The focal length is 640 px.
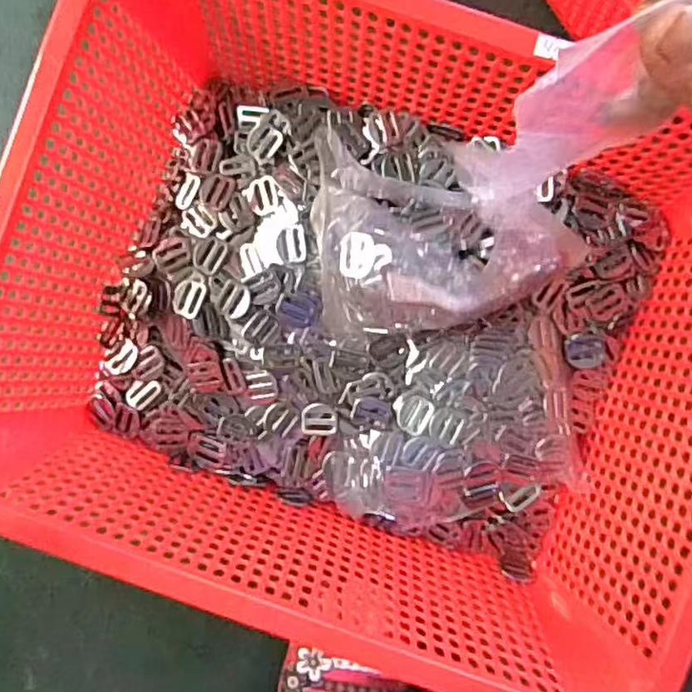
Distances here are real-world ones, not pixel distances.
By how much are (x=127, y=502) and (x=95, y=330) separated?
0.460ft

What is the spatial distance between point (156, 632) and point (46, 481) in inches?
7.28

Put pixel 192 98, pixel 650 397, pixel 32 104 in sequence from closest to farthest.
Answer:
pixel 32 104 < pixel 650 397 < pixel 192 98

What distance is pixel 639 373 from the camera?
462mm

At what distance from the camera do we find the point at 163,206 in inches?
18.86

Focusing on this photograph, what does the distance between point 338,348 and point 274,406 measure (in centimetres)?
6.5

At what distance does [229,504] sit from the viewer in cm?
45.7

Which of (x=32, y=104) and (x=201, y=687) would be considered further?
(x=201, y=687)

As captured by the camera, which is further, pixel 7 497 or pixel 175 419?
pixel 175 419

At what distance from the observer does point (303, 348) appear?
18.66 inches

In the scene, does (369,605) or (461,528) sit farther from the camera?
(461,528)

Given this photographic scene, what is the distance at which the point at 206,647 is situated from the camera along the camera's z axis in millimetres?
514

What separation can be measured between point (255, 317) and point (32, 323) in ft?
0.480

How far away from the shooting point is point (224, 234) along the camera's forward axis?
0.476 metres

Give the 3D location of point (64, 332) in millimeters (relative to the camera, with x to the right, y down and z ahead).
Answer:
(-197, -10, 451)

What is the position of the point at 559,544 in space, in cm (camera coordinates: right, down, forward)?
(16.1, 14.9, 49.0)

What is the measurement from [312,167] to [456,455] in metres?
0.232

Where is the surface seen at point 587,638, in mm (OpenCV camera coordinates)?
(151, 182, 410)

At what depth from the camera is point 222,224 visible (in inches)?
18.73

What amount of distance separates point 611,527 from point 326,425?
0.688 ft

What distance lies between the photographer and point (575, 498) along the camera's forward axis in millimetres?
487

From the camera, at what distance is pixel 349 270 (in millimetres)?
414

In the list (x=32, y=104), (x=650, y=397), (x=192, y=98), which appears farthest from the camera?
(x=192, y=98)
